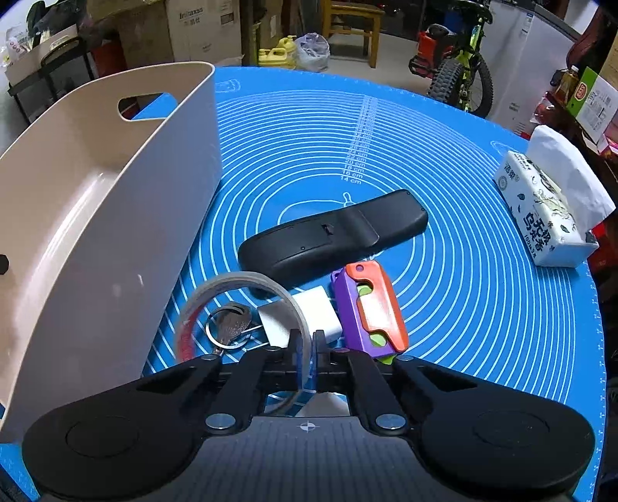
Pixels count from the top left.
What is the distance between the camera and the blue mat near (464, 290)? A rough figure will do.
222 mm

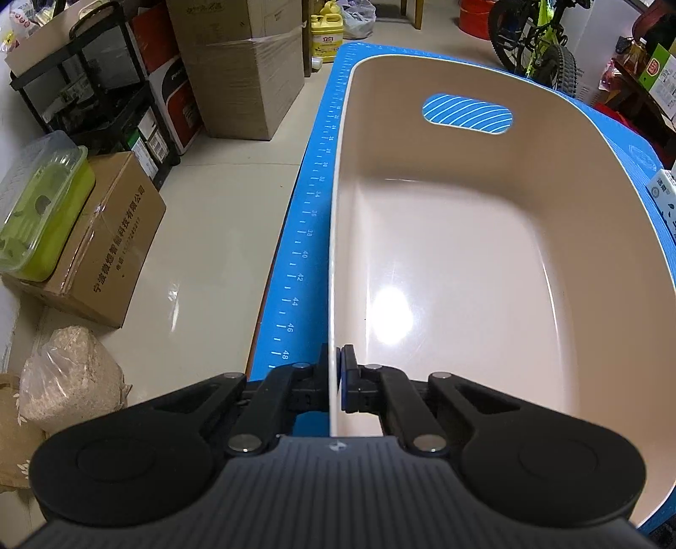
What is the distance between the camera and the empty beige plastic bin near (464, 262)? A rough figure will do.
246 mm

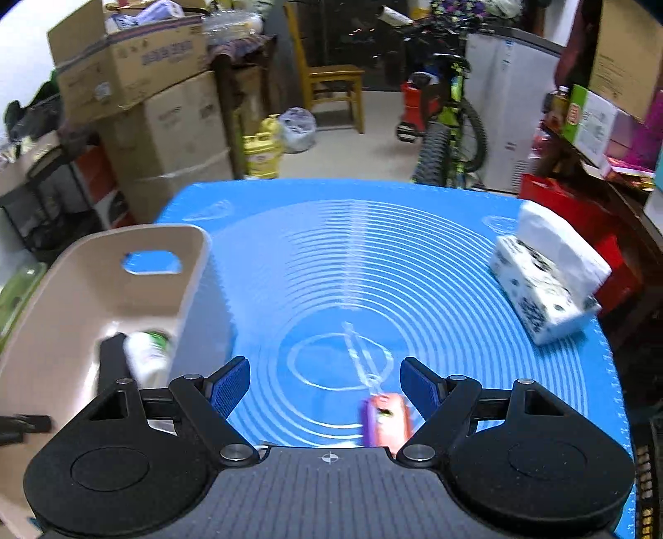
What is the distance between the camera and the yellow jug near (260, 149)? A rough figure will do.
1347 mm

